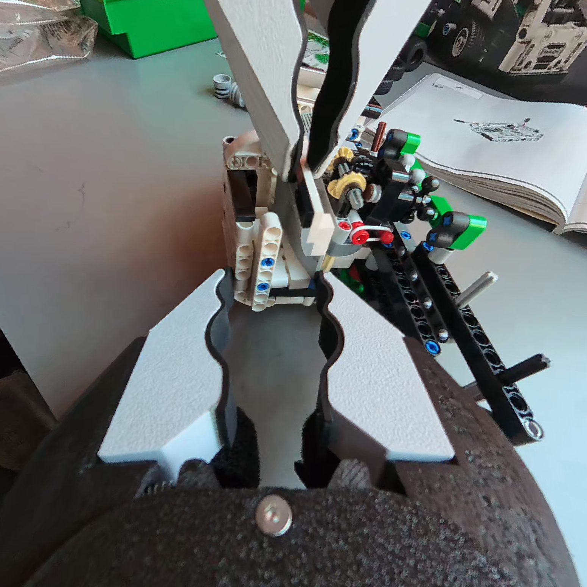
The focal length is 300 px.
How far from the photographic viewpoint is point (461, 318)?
11.9cm

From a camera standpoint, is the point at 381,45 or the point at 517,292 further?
the point at 517,292

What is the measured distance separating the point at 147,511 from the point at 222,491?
12mm

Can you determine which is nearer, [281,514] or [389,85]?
[281,514]

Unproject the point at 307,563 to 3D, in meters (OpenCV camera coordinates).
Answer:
(0.002, 0.039, 0.043)

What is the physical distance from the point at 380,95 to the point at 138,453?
0.41m

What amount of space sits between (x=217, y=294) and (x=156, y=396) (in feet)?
0.16

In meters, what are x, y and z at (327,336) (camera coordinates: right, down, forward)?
(0.011, 0.015, 0.106)

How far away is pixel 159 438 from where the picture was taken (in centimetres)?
6.2

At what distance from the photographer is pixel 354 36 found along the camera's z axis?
8.6 cm

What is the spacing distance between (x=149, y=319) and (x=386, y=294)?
134mm

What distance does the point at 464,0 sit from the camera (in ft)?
1.17

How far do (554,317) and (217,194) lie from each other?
0.25 m

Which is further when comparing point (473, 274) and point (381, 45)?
point (473, 274)

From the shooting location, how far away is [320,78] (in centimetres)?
17.1

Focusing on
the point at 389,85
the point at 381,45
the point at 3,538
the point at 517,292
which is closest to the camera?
the point at 3,538

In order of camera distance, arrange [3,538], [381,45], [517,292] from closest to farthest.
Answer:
[3,538]
[381,45]
[517,292]

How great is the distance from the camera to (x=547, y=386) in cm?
18.4

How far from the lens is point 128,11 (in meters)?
0.30

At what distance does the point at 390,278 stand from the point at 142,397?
0.355 feet

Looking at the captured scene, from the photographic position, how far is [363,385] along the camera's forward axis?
77mm

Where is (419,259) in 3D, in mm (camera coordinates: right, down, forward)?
(57, -15, 143)

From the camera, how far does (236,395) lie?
0.16m
